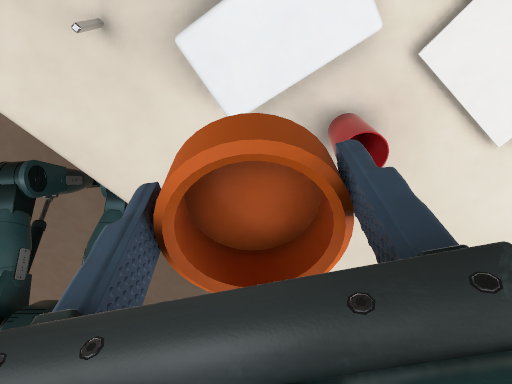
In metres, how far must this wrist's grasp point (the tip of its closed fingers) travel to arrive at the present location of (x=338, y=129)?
0.365

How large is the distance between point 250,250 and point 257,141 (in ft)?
0.248

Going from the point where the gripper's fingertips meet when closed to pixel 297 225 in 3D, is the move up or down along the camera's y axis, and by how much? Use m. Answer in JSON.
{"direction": "down", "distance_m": 0.022}

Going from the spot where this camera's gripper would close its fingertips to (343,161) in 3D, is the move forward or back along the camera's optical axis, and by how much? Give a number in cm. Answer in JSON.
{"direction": "back", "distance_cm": 2.0}

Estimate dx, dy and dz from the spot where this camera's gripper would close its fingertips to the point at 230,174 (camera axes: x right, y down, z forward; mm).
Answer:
(-8, -3, -5)

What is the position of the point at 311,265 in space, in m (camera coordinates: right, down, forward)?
(0.024, 0.032, 0.145)

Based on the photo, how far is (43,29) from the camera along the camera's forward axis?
17.80 inches

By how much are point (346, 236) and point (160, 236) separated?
0.244 feet

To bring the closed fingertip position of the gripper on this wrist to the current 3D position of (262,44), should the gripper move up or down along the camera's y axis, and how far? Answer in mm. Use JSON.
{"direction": "up", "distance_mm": 162}

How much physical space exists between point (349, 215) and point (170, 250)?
73 millimetres

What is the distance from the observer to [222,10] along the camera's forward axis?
35.7 cm

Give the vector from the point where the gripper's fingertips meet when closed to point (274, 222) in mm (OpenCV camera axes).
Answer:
(12, 20, 10)

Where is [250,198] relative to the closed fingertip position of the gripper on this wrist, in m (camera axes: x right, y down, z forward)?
(0.001, 0.008, 0.002)

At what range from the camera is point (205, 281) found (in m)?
0.145

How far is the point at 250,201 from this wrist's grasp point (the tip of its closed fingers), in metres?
0.010

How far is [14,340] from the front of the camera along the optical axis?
0.069 meters

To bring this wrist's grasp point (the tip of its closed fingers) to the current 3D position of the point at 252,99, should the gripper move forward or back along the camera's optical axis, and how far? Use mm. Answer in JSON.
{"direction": "forward", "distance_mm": 254}

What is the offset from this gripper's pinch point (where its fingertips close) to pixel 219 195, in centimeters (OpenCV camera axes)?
(-1.4, 0.7, 0.1)

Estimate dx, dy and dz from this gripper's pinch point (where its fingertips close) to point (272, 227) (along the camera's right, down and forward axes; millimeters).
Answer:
(11, 23, 11)

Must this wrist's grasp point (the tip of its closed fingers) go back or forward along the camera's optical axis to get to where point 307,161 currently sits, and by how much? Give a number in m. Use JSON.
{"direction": "back", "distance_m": 0.037}
